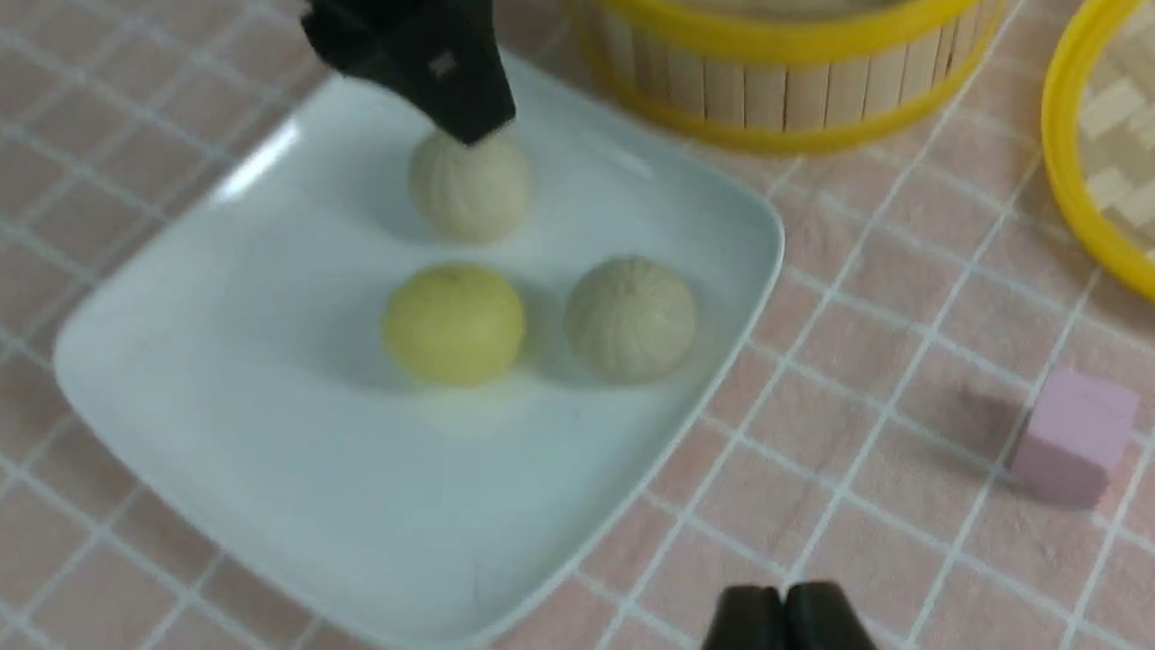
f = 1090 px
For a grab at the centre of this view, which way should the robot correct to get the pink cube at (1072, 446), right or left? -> Right
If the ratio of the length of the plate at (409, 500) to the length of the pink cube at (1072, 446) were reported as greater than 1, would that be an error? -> No
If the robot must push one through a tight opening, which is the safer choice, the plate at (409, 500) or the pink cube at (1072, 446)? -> The pink cube
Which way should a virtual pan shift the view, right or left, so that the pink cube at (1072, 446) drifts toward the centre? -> Right
